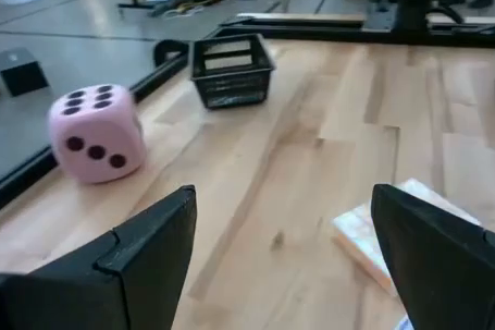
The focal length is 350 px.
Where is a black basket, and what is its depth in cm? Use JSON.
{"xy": [233, 64], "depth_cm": 58.4}
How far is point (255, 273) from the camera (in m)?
0.27
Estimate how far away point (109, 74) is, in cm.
291.5
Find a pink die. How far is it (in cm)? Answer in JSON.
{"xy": [95, 129], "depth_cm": 33.5}
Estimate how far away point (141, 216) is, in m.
0.08
